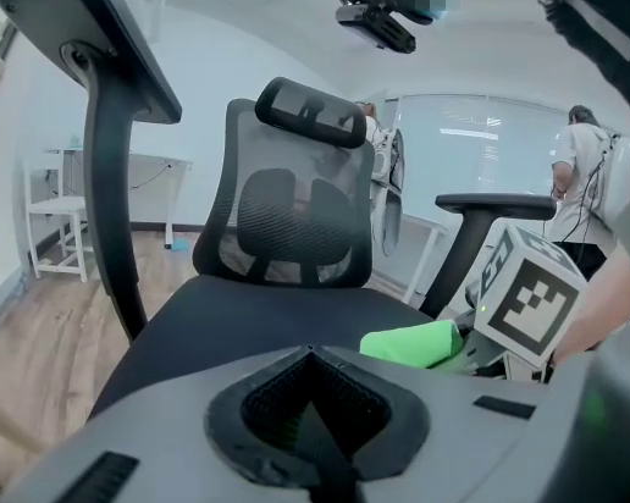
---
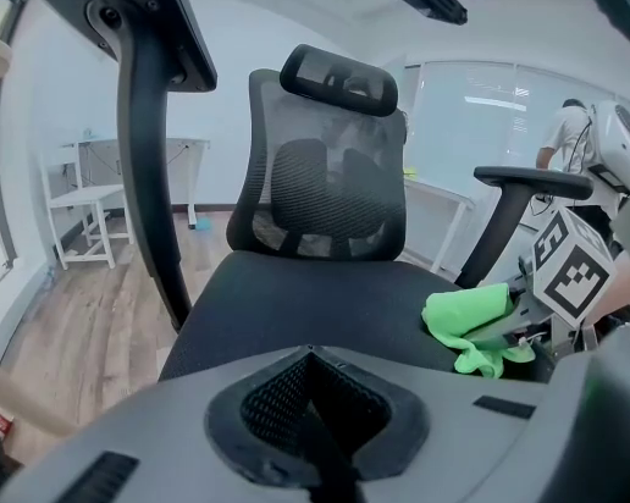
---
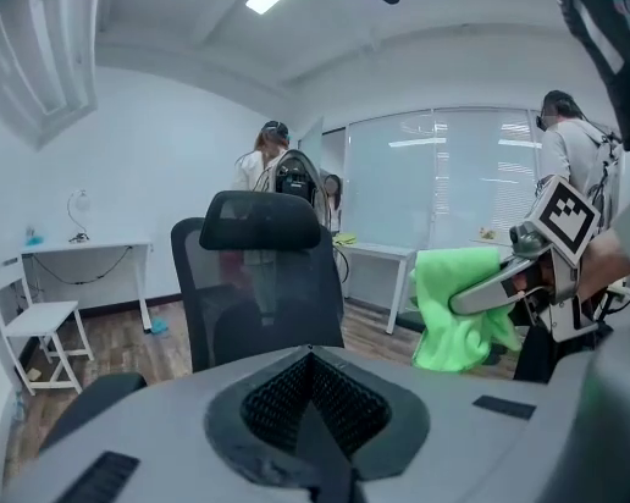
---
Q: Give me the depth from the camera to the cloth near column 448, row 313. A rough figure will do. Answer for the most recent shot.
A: The camera depth at the cloth near column 448, row 313 is 185 mm.
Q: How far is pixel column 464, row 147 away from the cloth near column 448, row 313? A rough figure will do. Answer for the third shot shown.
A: The direct distance between pixel column 464, row 147 and the cloth near column 448, row 313 works out to 2220 mm.
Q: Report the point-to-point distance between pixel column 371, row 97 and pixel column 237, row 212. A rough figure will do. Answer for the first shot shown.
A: The direct distance between pixel column 371, row 97 and pixel column 237, row 212 works out to 3035 mm.
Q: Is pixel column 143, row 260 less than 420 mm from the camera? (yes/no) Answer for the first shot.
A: No
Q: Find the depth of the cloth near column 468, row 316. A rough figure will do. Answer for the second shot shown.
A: The distance between the lens and the cloth near column 468, row 316 is 181 mm.
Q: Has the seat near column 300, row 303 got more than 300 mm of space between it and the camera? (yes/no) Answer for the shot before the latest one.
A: No
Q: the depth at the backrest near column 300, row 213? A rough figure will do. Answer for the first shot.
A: The backrest near column 300, row 213 has a depth from the camera of 478 mm.
